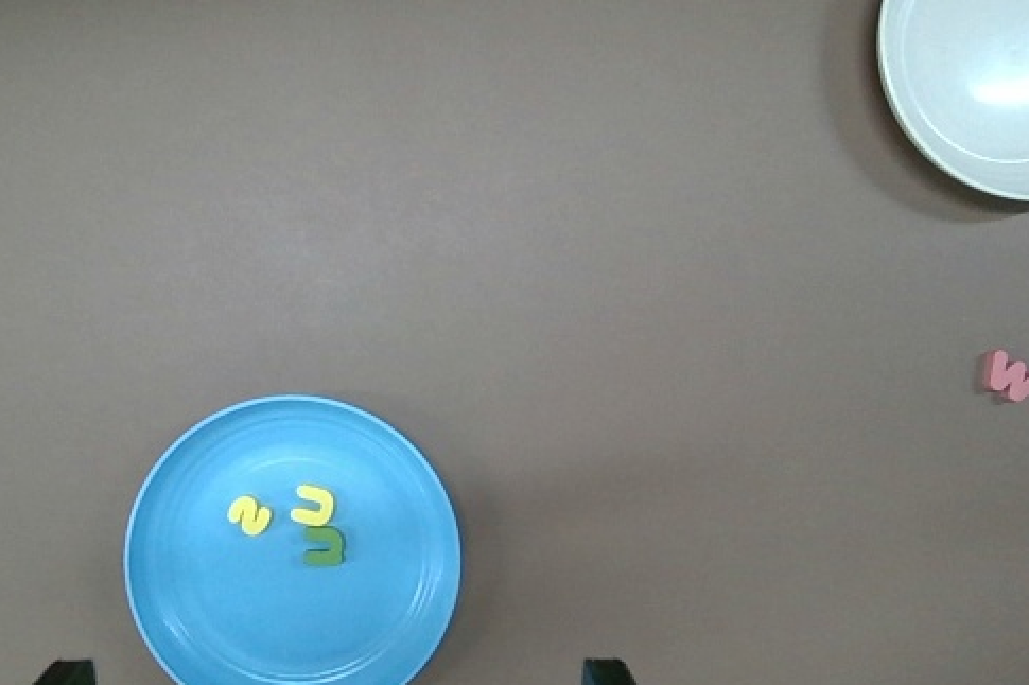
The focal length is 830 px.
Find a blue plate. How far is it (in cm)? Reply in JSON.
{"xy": [291, 622], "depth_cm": 49.9}
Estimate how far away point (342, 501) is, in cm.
50.1
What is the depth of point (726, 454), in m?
0.513
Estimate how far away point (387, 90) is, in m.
0.502
